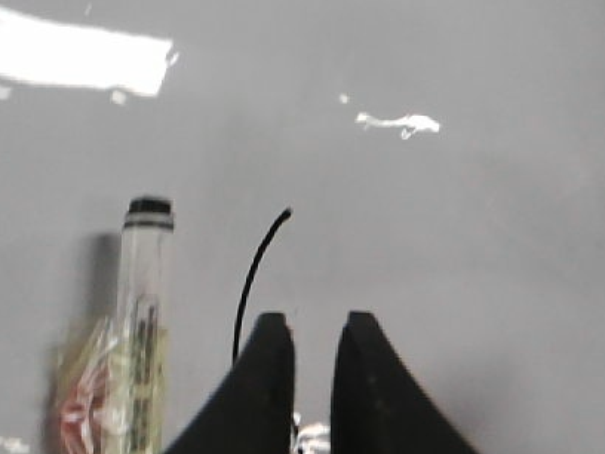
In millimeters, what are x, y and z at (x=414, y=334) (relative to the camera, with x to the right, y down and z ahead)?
(50, 48, 332)

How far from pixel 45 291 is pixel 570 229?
1.039ft

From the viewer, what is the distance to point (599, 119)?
0.482m

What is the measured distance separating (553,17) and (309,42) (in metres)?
0.224

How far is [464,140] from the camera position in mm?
380

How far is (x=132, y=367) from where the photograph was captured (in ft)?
0.771

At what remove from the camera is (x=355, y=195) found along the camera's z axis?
31.9 centimetres

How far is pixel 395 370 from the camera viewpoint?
95 mm

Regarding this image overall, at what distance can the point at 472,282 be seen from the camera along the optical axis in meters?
0.365

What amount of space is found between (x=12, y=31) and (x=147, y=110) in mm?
50

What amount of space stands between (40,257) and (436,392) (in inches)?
7.40

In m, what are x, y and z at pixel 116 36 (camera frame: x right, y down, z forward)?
(-0.065, -0.067, 0.253)

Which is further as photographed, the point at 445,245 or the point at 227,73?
the point at 445,245

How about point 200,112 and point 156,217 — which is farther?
point 200,112

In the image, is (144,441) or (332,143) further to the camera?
(332,143)

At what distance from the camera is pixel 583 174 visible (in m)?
0.457

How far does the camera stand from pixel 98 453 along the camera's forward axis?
0.224 m

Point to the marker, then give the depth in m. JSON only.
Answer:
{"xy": [143, 337], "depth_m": 0.238}
